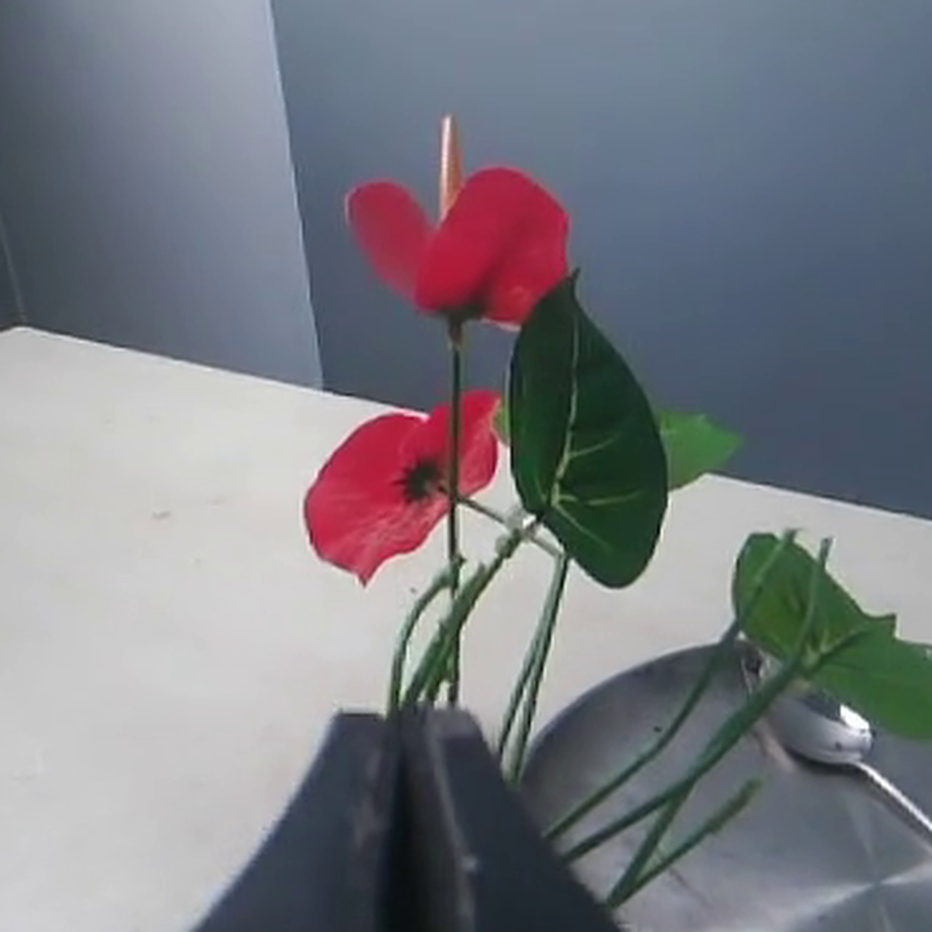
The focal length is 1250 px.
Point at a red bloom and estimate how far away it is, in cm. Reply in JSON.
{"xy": [377, 499], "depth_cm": 38.4}
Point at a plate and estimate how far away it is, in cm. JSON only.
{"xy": [829, 930], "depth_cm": 41.2}
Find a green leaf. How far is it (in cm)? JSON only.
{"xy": [585, 443], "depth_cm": 32.5}
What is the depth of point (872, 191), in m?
0.869
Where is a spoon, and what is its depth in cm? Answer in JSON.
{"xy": [829, 735], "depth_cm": 48.4}
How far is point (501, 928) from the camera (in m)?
0.079
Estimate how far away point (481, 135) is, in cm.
101.3
